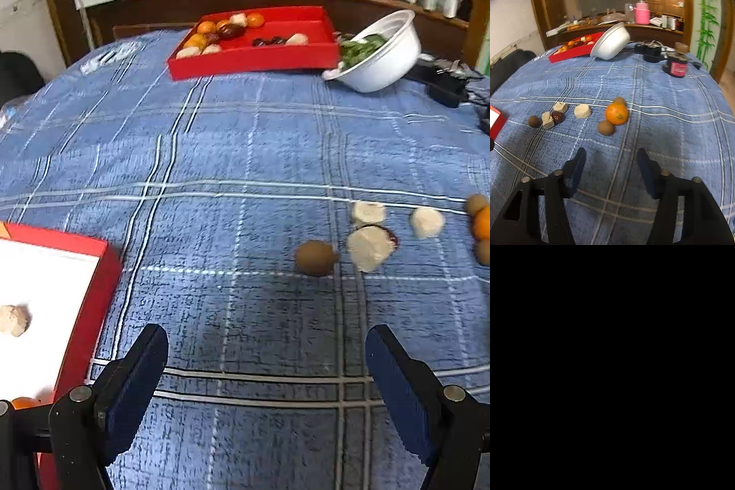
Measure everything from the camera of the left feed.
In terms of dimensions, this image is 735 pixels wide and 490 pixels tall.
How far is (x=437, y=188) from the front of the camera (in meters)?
0.24

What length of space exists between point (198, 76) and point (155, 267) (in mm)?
302

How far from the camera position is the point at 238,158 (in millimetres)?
273

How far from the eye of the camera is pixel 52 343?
17.7 centimetres

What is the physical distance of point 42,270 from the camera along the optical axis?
0.21 metres

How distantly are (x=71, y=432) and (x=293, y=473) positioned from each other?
4.91 inches

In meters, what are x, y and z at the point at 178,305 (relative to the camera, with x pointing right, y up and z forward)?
(-0.043, -0.038, 0.194)

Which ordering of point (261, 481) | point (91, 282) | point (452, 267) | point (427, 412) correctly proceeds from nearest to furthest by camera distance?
point (427, 412), point (261, 481), point (91, 282), point (452, 267)

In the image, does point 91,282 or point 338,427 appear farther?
point 91,282

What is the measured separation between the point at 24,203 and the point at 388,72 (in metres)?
0.41

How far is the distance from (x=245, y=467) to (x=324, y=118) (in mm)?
321

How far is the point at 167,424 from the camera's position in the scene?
0.15 metres

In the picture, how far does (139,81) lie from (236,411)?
1.434ft

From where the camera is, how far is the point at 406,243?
21.2cm

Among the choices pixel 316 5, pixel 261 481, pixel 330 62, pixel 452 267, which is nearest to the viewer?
pixel 261 481

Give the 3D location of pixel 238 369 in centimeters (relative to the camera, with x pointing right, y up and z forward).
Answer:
(-0.4, -7.1, 16.7)

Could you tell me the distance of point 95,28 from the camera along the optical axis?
0.87 meters

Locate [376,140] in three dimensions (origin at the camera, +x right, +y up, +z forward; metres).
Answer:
(0.131, 0.106, 0.282)

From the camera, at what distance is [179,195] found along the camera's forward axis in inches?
9.85

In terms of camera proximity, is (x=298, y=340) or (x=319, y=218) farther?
(x=319, y=218)

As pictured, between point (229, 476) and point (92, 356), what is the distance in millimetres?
111

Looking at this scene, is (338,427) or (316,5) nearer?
(338,427)

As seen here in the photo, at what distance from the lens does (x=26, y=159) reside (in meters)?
0.31
